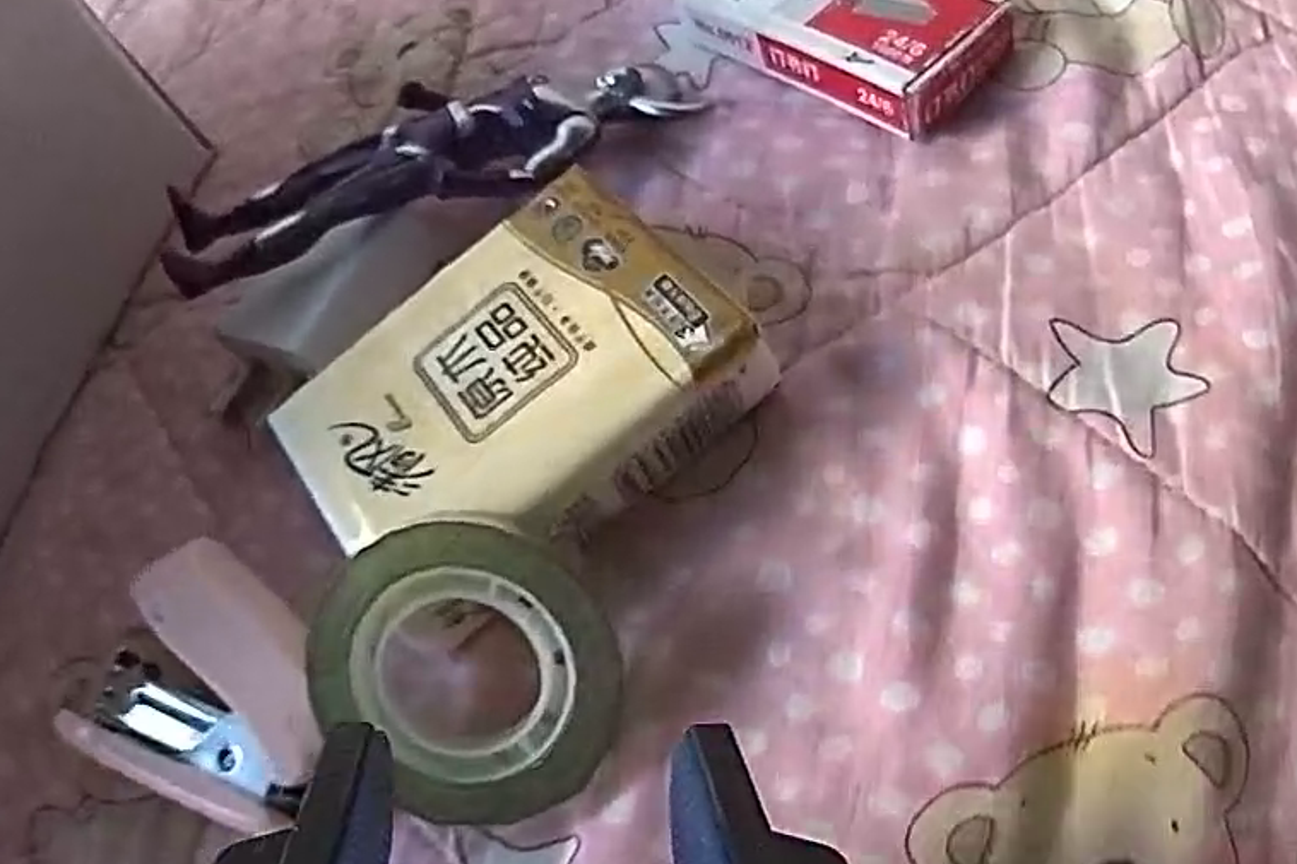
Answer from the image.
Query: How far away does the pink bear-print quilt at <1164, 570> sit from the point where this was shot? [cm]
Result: around 13.5 cm
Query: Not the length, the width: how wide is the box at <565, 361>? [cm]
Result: around 7.3 cm
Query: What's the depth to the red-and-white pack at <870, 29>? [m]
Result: around 0.188 m
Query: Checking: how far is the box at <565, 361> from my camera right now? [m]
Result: around 0.167 m
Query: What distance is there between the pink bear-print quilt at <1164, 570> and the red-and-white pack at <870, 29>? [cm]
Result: around 11.8 cm
